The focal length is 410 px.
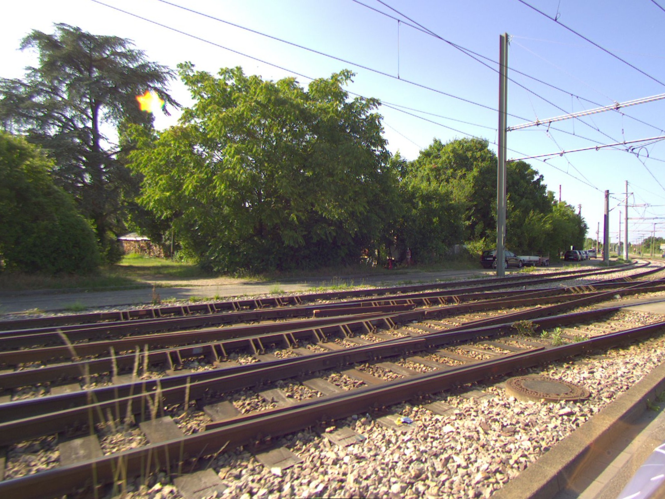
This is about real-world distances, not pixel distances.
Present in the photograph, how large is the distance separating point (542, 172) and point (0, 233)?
45.0 meters

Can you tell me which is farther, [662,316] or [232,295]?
[232,295]

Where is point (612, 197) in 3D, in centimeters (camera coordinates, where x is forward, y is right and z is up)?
(4040, 2764, 494)

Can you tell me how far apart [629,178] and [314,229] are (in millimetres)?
56836

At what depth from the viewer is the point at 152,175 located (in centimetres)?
2071

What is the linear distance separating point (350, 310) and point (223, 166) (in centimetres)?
1045

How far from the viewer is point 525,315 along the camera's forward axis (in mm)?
9185

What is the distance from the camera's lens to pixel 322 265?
2189 centimetres

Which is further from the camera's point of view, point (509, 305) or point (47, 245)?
point (47, 245)

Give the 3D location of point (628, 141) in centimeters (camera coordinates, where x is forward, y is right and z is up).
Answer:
(1729, 1253, 442)

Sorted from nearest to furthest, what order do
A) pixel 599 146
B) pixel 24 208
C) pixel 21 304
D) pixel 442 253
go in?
1. pixel 21 304
2. pixel 24 208
3. pixel 599 146
4. pixel 442 253

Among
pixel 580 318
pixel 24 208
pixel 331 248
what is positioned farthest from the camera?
pixel 331 248

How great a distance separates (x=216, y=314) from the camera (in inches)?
318

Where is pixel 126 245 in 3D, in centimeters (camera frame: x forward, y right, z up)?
(5667, -2817, 51)

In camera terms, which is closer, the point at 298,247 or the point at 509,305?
the point at 509,305

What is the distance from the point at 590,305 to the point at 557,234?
40.4 metres

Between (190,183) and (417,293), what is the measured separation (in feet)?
34.2

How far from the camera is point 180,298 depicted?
11460mm

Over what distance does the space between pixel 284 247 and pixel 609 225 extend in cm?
3607

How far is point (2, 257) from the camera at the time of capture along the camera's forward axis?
537 inches

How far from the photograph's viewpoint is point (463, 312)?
32.4 ft

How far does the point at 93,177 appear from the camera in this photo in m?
23.5

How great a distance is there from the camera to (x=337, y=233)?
21458mm
